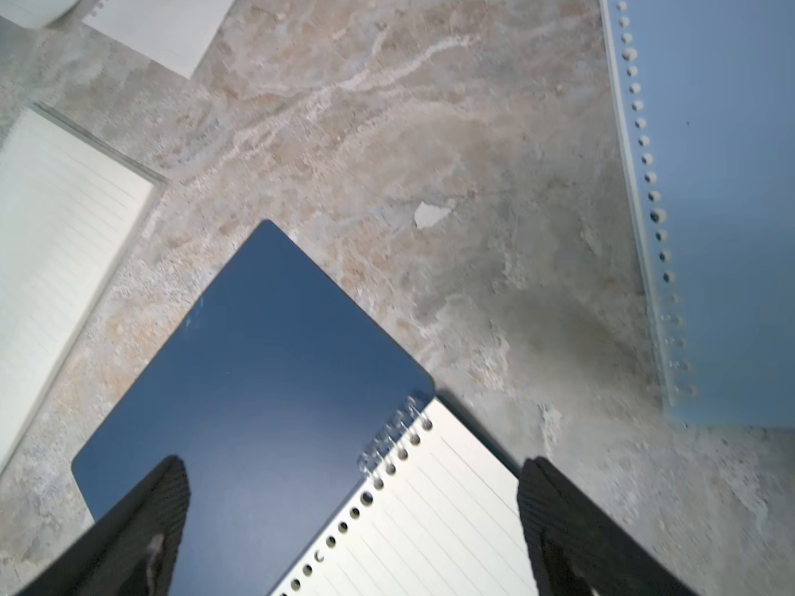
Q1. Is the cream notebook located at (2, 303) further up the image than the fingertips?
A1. Yes.

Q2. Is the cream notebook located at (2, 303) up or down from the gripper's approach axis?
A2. Down.

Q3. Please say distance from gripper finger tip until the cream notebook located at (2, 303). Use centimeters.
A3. 35.4 centimetres.

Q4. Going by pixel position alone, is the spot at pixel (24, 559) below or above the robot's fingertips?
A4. Below.

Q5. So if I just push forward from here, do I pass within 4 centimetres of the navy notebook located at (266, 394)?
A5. No.

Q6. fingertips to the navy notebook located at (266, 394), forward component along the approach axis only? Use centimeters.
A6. 11.3 centimetres.

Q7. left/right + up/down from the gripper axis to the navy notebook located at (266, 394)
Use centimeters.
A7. 4.7 centimetres to the left and 8.4 centimetres down.

